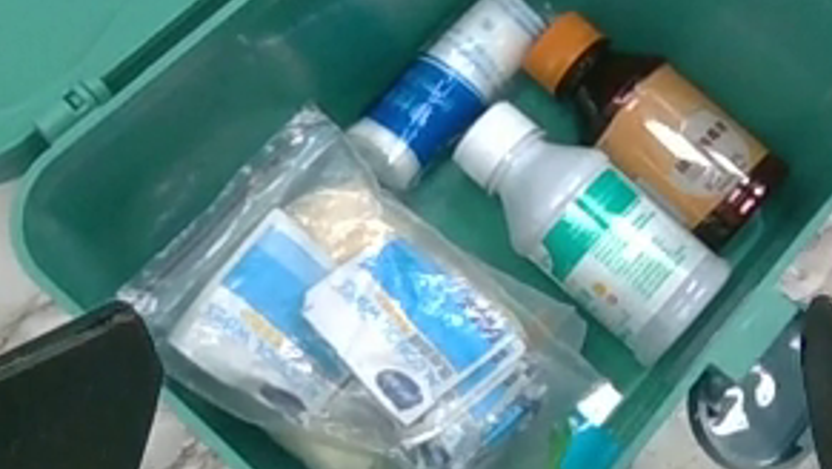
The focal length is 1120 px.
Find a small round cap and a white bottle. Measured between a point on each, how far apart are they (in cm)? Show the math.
Small round cap: pixel (504, 127), depth ≈ 38.6 cm
White bottle: pixel (624, 258), depth ≈ 36.8 cm
Gap across the image ≈ 5.9 cm
Depth gap = 38.6 − 36.8 = 1.8 cm
Straight-line distance = √(gap across the image² + depth gap²) = √(5.9² + 1.8²) = 6.2 cm
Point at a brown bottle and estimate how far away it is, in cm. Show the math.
Location: (670, 141)
Edges: (547, 31), (754, 212)
Size in pixels = √((754 − 547)² + (212 − 31)²) = 275 px
Real size ≈ 9.8 cm
Depth = focal length × real size / size in pixels = 1120 × 9.8 / 275 = 39.9 cm
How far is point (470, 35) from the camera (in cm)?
40.5
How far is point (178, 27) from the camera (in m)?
0.300
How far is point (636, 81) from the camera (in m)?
0.393
